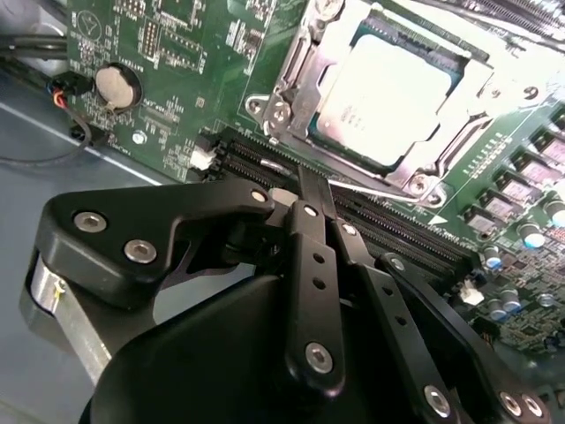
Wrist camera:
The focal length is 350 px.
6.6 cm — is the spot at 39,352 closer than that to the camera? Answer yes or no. no
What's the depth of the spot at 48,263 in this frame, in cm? 7.2 cm from the camera.
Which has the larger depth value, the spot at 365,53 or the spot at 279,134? That would be the spot at 279,134.
